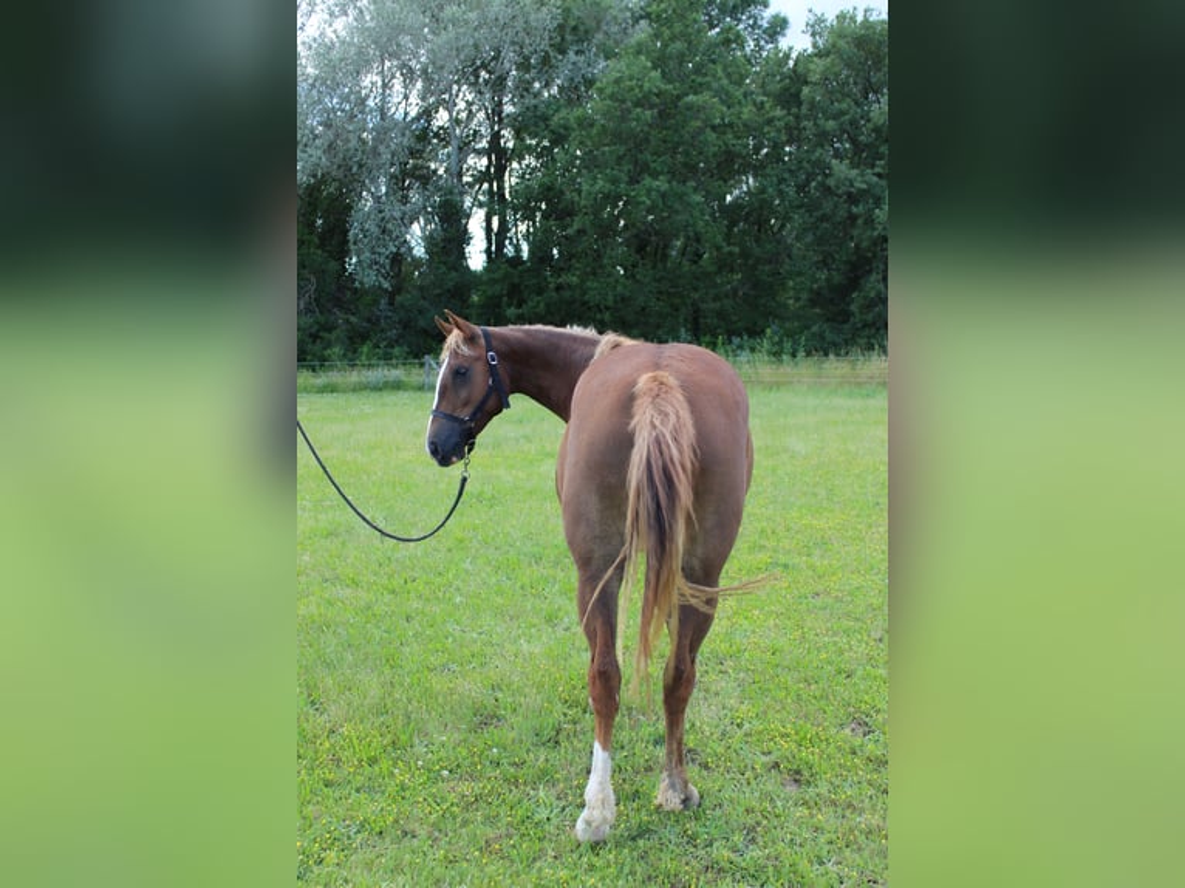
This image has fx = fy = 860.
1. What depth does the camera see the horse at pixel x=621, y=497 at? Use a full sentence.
The distance between the camera and the horse at pixel x=621, y=497 comes out to 2.63 m.
